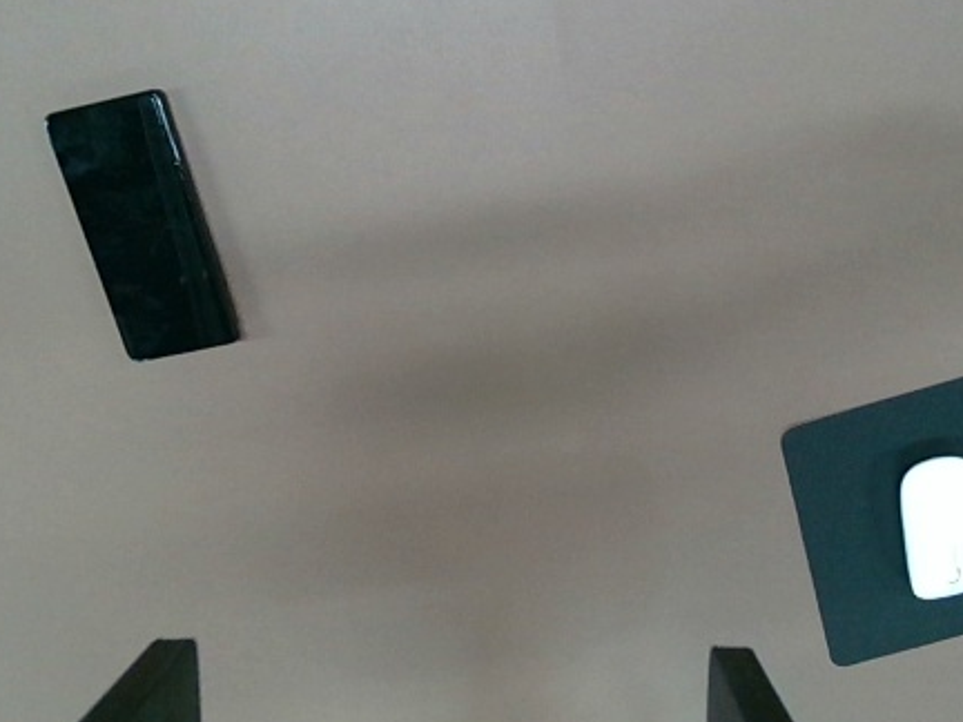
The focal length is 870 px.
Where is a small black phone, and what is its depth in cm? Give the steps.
Location: (119, 154)
Edge pixels: (102, 102), (182, 350)
Apparent size = √((182 - 102)² + (350 - 102)²) = 261 px
Physical size ≈ 15.4 cm
Depth = focal length · physical size / apparent size = 870 · 15.4 / 261 = 51.3 cm
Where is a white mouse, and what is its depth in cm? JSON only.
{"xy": [946, 518], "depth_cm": 57.7}
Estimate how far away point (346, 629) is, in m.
0.621
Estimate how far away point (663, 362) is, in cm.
55.9
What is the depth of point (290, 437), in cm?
57.2
